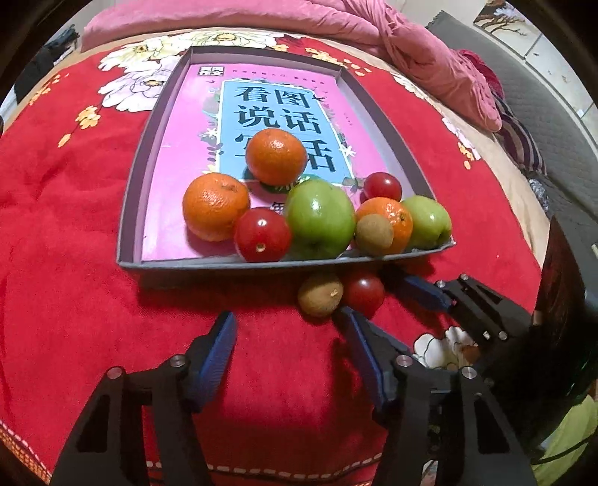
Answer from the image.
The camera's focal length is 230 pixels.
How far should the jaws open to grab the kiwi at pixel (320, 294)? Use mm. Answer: 24 mm
